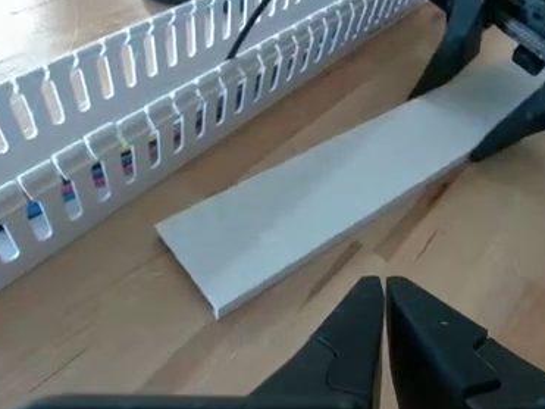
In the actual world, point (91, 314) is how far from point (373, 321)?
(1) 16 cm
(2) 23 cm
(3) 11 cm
(1) 16 cm

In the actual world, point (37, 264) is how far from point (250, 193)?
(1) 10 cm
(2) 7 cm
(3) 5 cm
(1) 10 cm

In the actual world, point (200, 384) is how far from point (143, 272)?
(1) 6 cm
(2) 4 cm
(1) 6 cm

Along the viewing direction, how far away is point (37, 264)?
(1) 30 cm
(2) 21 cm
(2) 21 cm

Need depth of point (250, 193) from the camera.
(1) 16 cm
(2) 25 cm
(2) 25 cm

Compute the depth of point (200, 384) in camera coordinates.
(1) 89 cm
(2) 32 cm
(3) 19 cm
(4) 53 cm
(3) 19 cm

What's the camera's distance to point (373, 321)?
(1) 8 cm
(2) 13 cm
(1) 8 cm

